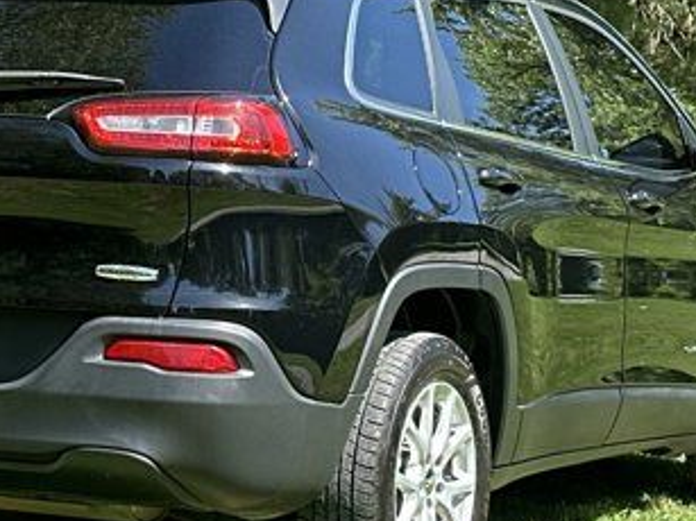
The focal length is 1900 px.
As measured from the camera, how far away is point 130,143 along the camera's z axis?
4.58 meters

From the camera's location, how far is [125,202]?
4.57m

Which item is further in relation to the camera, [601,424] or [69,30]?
[601,424]

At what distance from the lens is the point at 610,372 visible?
20.4 feet

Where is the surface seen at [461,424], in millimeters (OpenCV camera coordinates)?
(317, 460, 5332)

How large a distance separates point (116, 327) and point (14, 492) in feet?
1.81

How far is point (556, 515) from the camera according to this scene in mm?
6997

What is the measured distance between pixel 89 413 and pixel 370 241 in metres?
0.85

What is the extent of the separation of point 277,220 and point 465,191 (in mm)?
856

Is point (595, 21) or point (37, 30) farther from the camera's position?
point (595, 21)

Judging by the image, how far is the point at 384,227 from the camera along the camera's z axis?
4.89 meters

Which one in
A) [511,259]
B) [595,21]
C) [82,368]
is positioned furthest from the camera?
[595,21]

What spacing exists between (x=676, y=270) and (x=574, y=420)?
893mm

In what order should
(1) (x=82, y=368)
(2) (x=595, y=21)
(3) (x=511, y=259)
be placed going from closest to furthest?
(1) (x=82, y=368) < (3) (x=511, y=259) < (2) (x=595, y=21)

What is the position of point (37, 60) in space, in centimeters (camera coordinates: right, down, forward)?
(-79, -51, 481)

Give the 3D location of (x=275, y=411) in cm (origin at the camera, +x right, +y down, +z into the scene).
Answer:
(-18, 37, 461)

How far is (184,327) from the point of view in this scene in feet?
14.9

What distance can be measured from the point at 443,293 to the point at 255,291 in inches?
36.5

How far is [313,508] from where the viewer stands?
16.0 feet

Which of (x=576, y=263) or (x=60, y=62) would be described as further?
(x=576, y=263)

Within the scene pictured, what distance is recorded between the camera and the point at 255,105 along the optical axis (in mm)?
4636

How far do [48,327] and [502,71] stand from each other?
1901mm

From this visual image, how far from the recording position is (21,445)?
182 inches
